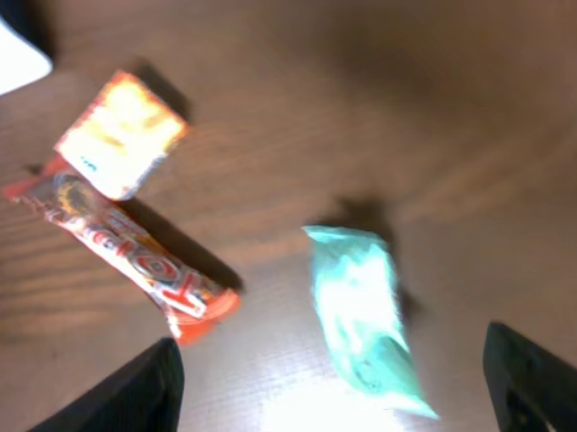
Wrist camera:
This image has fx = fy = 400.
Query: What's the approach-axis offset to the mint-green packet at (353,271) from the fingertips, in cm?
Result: 13.5 centimeters.
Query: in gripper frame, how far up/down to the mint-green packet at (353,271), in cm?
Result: 6.0 centimeters down.
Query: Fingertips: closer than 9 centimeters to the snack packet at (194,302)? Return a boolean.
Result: False
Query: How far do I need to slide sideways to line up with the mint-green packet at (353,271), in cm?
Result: 1.9 centimeters right.
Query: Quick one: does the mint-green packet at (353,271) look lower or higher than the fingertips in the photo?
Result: Higher.
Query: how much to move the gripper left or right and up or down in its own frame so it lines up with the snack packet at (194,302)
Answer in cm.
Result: 8.3 centimeters left and 8.5 centimeters down.
